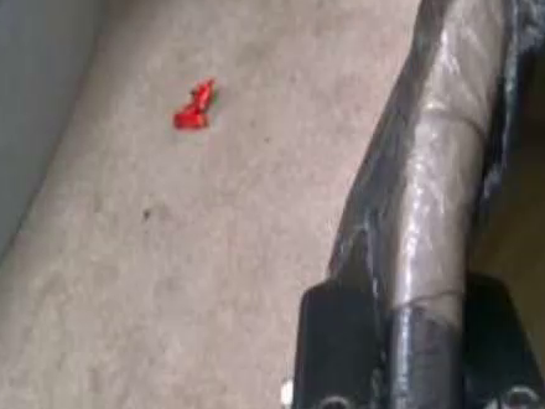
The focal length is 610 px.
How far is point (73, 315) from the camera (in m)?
0.655
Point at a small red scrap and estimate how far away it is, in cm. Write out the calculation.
Position in the image: (192, 117)
Endpoints: (189, 129), (199, 83)
Size in the image = √((199 - 189)² + (129 - 83)²) = 47 px
Physical size ≈ 6.3 cm
Depth = focal length × physical size / size in the image = 610 × 6.3 / 47 = 81.8 cm
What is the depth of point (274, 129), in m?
0.795
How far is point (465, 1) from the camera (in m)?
0.125
